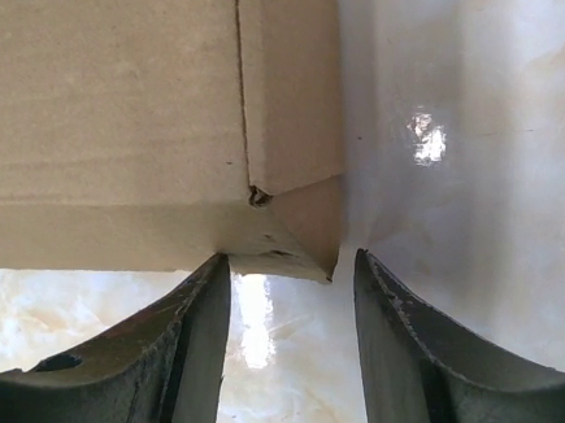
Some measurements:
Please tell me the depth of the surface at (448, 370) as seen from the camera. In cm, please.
6.8 centimetres
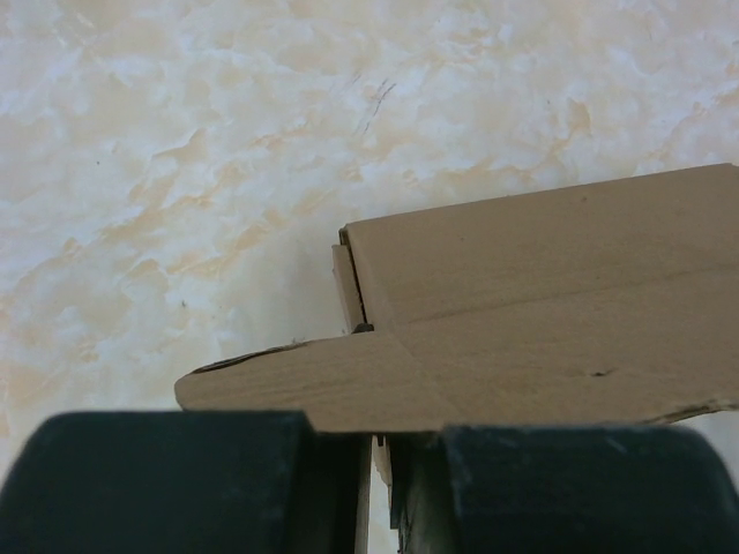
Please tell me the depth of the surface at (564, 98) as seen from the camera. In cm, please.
25.7 centimetres
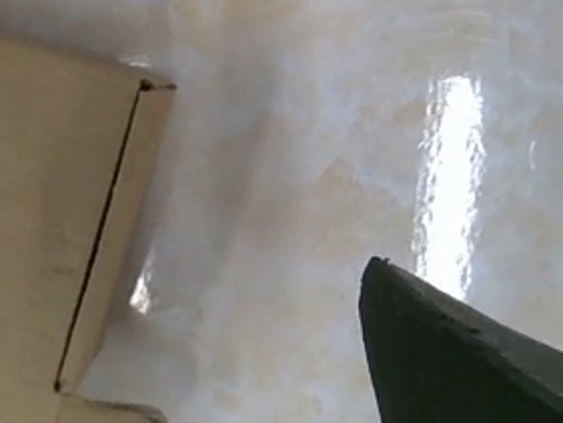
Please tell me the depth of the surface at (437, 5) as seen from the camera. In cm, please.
25.7 centimetres
